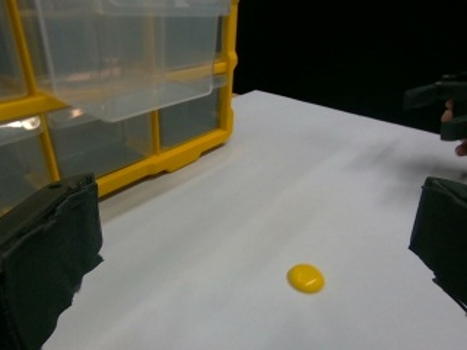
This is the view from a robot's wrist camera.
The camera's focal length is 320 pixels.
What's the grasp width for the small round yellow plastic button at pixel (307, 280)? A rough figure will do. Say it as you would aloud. three centimetres
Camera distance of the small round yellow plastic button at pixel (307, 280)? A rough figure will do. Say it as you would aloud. twenty-five centimetres
